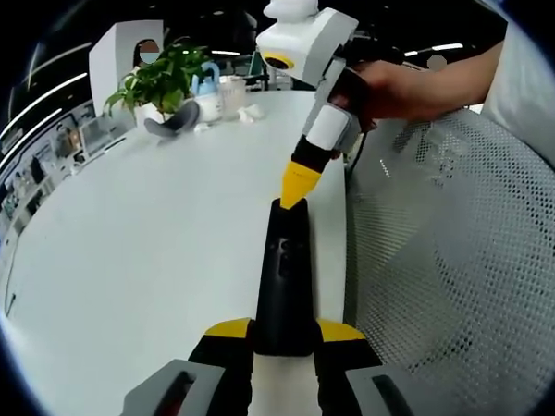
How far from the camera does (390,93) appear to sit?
11.7 centimetres

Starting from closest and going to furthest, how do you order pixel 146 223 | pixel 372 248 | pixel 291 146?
1. pixel 372 248
2. pixel 146 223
3. pixel 291 146

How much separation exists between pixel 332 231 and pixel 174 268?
154 mm

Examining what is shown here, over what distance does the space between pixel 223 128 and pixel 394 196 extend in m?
0.445

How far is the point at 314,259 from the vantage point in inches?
6.29

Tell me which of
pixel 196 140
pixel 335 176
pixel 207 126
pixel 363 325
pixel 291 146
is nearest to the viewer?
pixel 363 325

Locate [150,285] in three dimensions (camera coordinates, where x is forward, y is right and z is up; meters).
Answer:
(0.141, -0.118, -0.068)

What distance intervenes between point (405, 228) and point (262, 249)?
0.438 feet

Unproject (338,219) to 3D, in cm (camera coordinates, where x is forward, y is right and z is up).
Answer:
(19.5, 6.2, -1.2)

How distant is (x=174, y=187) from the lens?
265 mm

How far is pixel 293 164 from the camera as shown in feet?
0.475

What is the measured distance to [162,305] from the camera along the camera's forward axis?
0.417ft

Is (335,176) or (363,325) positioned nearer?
(363,325)

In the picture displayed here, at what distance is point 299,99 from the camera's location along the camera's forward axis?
2.763ft

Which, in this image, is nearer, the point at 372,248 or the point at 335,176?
the point at 372,248

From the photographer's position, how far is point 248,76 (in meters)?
1.311

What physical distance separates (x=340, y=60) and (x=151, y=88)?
589mm

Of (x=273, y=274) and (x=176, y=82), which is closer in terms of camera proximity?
(x=273, y=274)

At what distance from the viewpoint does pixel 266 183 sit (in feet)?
0.830

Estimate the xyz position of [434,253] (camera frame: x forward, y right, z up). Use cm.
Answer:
(11.3, 12.1, -3.3)

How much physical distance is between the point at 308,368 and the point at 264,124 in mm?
502

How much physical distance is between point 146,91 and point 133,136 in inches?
13.10

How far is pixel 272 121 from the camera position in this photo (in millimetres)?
495
